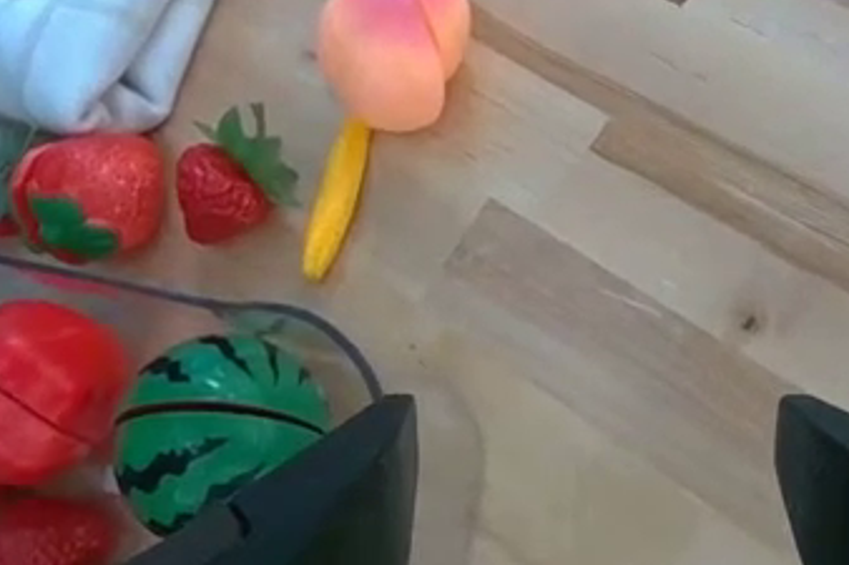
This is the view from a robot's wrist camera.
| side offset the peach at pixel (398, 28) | left 0.055 meters |
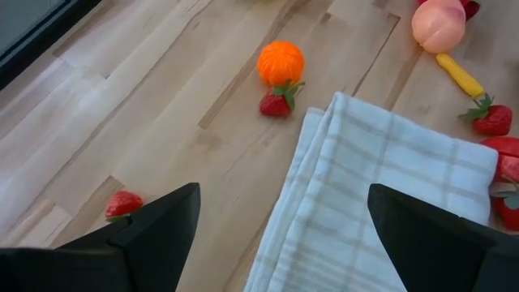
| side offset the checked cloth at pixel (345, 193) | right 0.065 meters |
